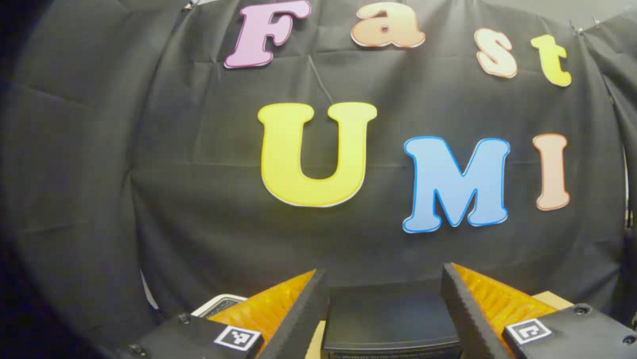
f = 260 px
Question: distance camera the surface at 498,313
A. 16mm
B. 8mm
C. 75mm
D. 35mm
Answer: C. 75mm

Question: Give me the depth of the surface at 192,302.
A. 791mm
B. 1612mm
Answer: A. 791mm

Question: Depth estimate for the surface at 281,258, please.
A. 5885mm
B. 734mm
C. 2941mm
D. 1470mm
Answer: B. 734mm

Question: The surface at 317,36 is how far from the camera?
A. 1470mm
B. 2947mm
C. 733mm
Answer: C. 733mm

